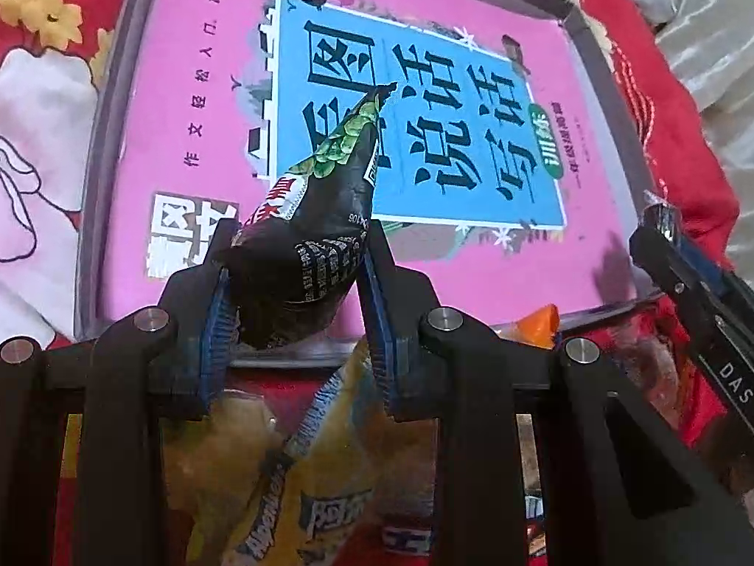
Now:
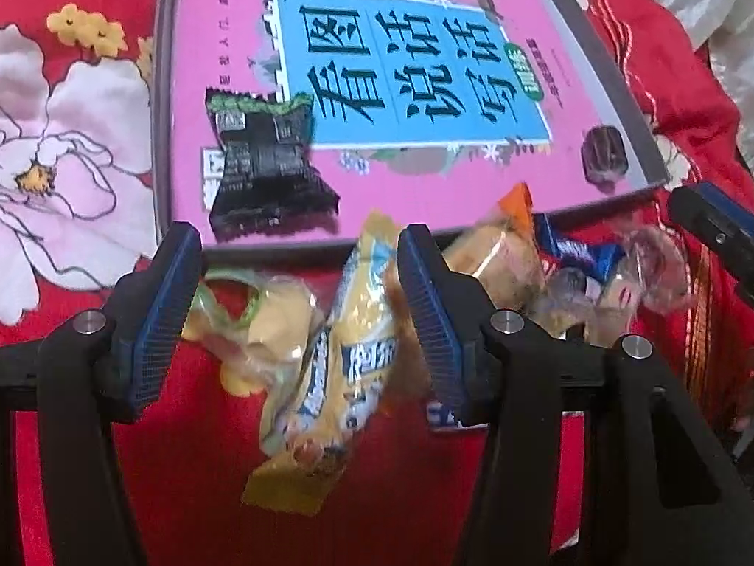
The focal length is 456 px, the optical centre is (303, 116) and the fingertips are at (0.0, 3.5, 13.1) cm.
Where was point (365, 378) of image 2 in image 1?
[326, 536]
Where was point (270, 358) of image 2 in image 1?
[209, 476]
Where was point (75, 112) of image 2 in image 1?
[5, 112]
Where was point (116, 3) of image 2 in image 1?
out of view
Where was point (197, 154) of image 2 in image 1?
[147, 198]
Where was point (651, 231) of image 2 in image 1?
[652, 344]
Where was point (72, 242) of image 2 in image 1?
out of view
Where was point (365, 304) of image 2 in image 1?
[340, 447]
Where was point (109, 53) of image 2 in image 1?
[57, 44]
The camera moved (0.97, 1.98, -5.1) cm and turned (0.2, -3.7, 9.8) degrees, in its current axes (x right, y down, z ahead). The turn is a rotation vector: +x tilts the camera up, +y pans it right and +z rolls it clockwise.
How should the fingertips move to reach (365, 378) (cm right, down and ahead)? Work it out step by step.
Match in image 1: (326, 536)
Lens distortion: too large to triangulate
Depth ≈ 12.9 cm
Right of the camera ≈ 2.0 cm
Down from the camera ≈ 8.4 cm
Offset = (right, down, depth) - fingertips = (2.0, 8.4, 12.9) - (0.0, 3.5, 13.1) = (2.0, 4.9, -0.2) cm
Would closing now pinch that exact spot? no
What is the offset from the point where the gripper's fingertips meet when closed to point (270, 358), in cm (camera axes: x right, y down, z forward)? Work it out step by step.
Match in image 1: (209, 476)
Lens distortion: too large to triangulate
Depth ≈ 14.4 cm
Right of the camera ≈ -1.1 cm
Down from the camera ≈ 8.5 cm
Offset = (right, down, depth) - fingertips = (-1.1, 8.5, 14.4) - (0.0, 3.5, 13.1) = (-1.1, 5.0, 1.3) cm
Would closing now pinch that exact spot? no
